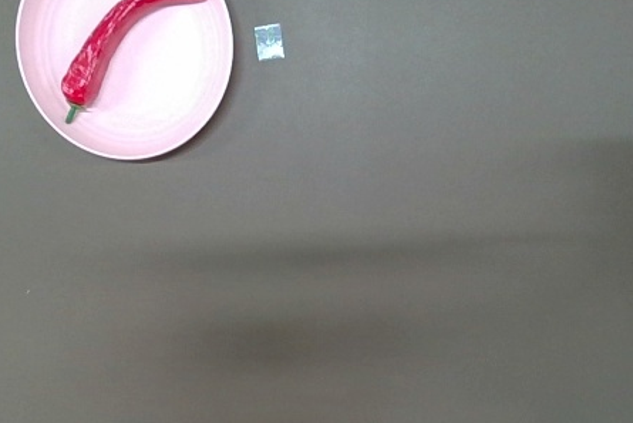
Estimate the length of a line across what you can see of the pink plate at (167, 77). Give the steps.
Real size ≈ 19.7 cm
Edge pixels: (16, 42), (232, 42)
Size in pixels = 232 - 16 = 216 px
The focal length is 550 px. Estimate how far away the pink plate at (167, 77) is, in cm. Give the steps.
Distance = focal length * real size / size in pixels = 550 * 19.7 / 216 = 50.2 cm
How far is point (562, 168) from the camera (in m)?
0.500
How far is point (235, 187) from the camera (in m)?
0.530
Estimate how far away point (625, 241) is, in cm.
50.9
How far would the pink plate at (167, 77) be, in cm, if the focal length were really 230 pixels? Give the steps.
Distance = focal length * real size / size in pixels = 230 * 19.7 / 216 = 21.0 cm
